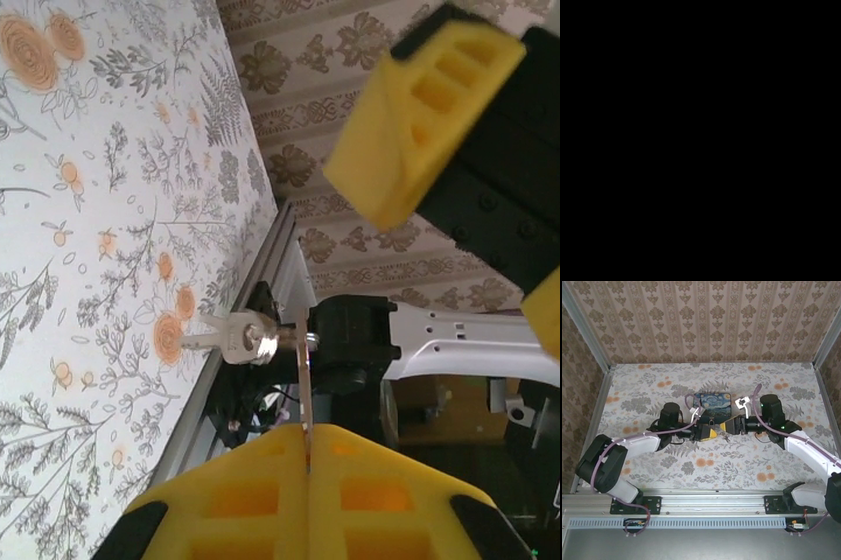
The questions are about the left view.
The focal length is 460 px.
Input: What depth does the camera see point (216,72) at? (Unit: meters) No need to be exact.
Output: I'd say 0.50 m.
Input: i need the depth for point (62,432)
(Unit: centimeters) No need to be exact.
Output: It's roughly 24 cm from the lens.
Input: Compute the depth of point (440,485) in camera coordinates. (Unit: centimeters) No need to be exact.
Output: Point (440,485) sits about 7 cm away.
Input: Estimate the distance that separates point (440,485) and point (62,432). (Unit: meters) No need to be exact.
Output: Estimated: 0.23 m.
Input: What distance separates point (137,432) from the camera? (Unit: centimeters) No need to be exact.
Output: I'd estimate 30 cm.
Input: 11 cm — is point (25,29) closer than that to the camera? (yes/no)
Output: no
